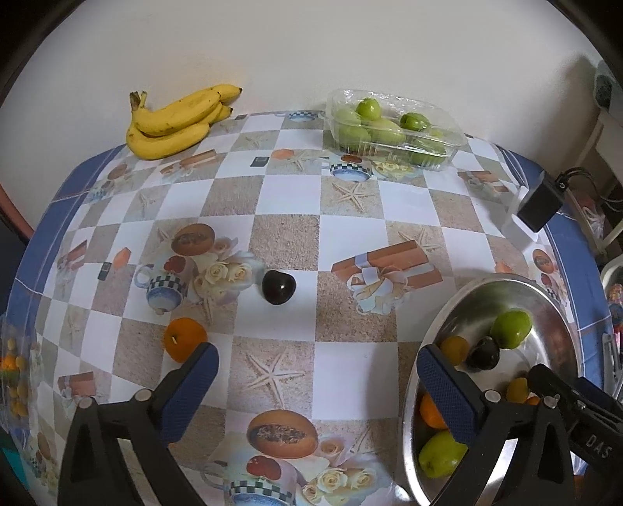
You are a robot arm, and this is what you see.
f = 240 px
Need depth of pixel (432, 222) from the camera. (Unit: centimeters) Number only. 23.3
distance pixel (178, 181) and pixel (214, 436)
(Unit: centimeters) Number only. 29.5
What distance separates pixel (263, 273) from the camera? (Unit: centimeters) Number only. 20.5
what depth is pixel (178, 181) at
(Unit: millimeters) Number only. 263
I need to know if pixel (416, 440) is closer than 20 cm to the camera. Yes
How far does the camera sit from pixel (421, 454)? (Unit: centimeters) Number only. 11.8
